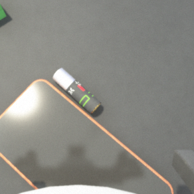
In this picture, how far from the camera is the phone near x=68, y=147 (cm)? about 17 centimeters
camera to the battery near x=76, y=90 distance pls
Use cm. about 18 centimeters
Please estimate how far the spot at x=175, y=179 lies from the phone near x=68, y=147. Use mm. about 100 millimeters
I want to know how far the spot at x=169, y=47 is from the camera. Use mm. about 219 millimeters
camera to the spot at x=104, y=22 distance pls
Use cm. about 22 centimeters
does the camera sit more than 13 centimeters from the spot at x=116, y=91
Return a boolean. true
